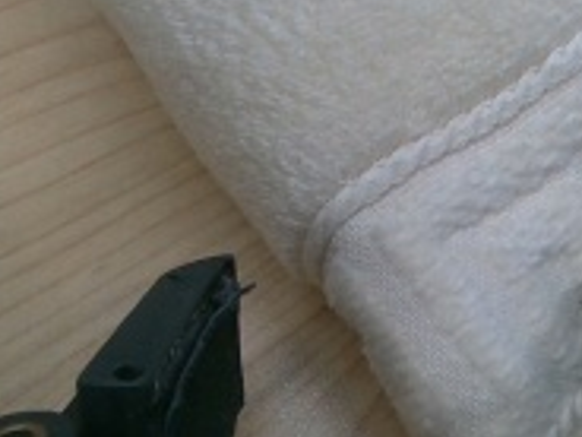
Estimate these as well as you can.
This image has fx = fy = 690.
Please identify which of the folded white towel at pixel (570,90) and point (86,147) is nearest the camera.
the folded white towel at pixel (570,90)

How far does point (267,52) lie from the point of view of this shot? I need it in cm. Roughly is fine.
10 cm

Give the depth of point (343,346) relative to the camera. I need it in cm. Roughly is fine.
12 cm

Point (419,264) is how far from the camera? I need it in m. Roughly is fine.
0.09 m

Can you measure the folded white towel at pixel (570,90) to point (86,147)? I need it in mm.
95 mm

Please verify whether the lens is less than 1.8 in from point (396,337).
nope

